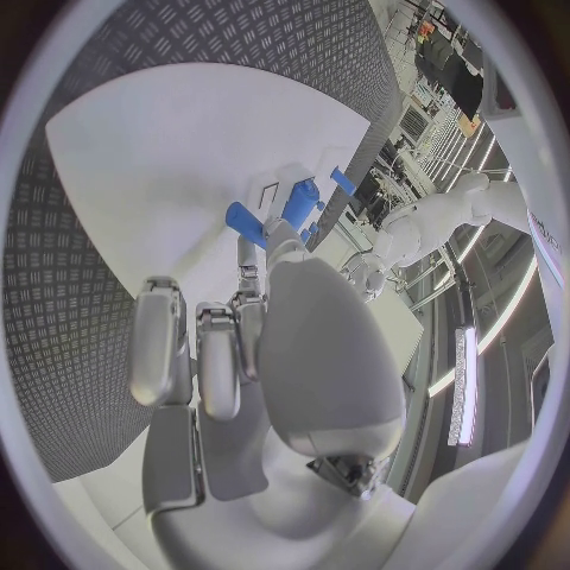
[INFO] camera-to-point at (249, 183) distance: 12 centimeters.
[INFO] camera-to-block at pixel (299, 202) distance: 15 centimeters.
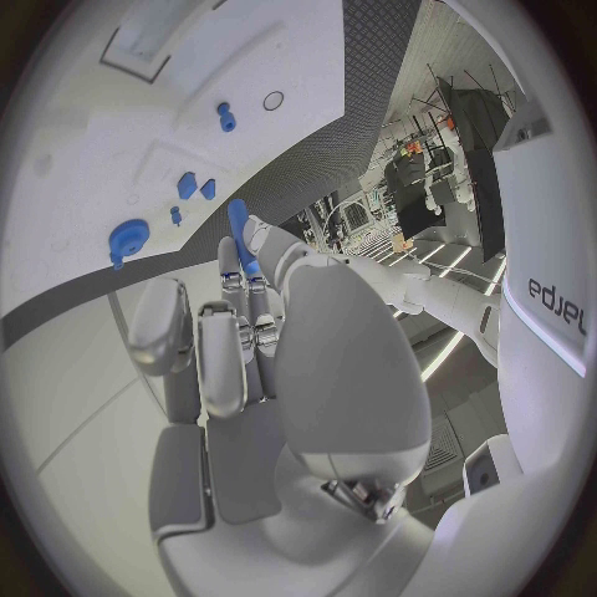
[INFO] camera-to-point at (421, 146) distance: 113 centimeters.
[INFO] camera-to-point at (412, 291) distance: 37 centimeters.
